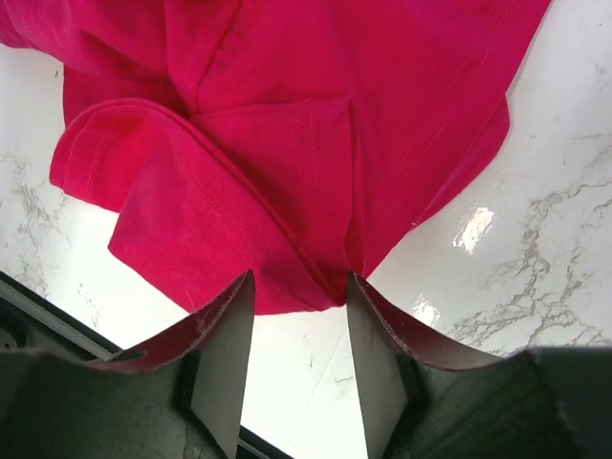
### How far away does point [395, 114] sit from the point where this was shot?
16.3 centimetres

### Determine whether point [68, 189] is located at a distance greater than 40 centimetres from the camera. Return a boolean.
false

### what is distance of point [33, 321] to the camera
32.0 centimetres

